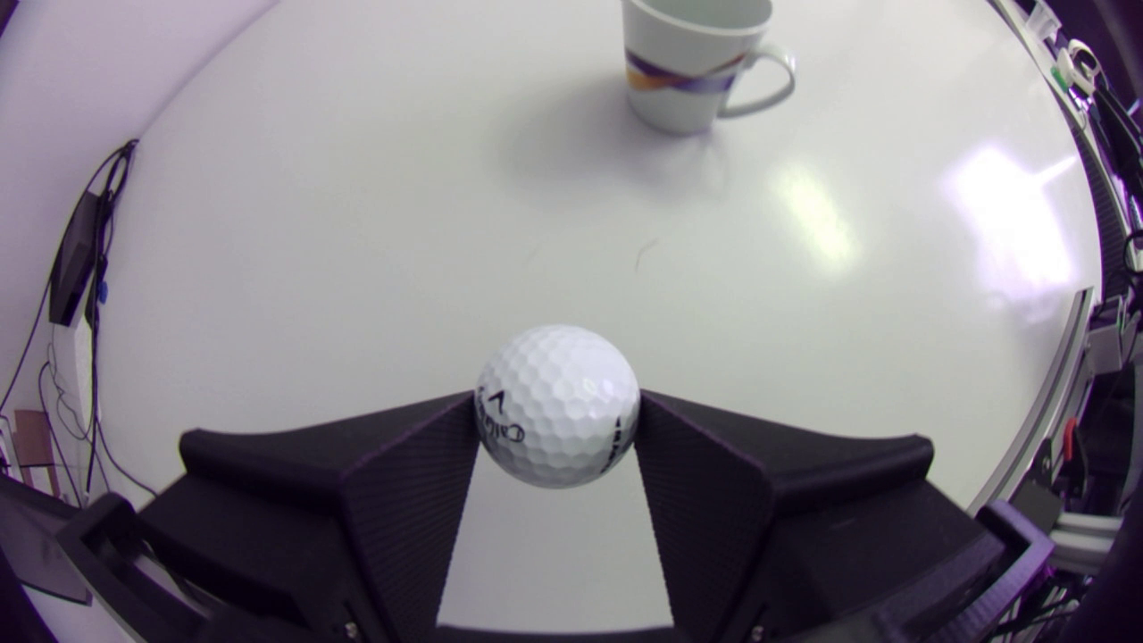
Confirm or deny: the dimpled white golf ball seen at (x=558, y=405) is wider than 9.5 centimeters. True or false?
false
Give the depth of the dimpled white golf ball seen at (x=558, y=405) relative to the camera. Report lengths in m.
roughly 0.107 meters
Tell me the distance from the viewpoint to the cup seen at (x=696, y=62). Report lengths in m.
roughly 0.164 meters
